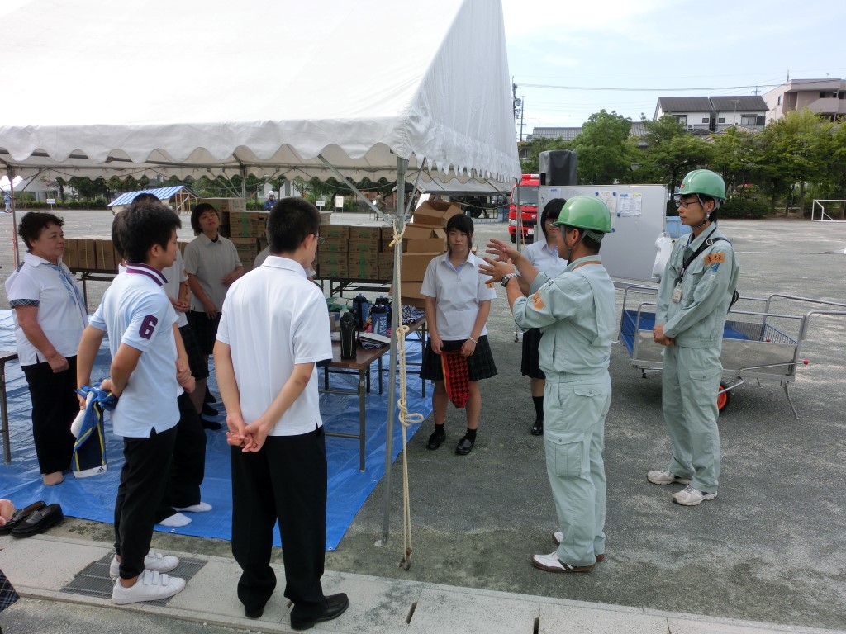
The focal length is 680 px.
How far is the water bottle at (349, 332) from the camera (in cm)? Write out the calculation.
Edges: (348, 310), (348, 359)
Physical size ≈ 31.1 cm
Size in the image = 359 − 310 = 49 px
Depth = focal length × physical size ÷ size in the image = 680 × 31.1 ÷ 49 = 431.6 cm
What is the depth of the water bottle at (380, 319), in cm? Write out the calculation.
Edges: (381, 296), (381, 335)
Physical size ≈ 29.3 cm
Size in the image = 335 − 296 = 39 px
Depth = focal length × physical size ÷ size in the image = 680 × 29.3 ÷ 39 = 510.9 cm
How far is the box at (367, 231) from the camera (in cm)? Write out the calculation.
Edges: (349, 232), (392, 232)
Physical size ≈ 51.9 cm
Size in the image = 392 − 349 = 43 px
Depth = focal length × physical size ÷ size in the image = 680 × 51.9 ÷ 43 = 820.7 cm
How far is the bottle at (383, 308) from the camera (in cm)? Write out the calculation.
Edges: (388, 297), (388, 323)
Physical size ≈ 19.8 cm
Size in the image = 323 − 297 = 26 px
Depth = focal length × physical size ÷ size in the image = 680 × 19.8 ÷ 26 = 517.8 cm
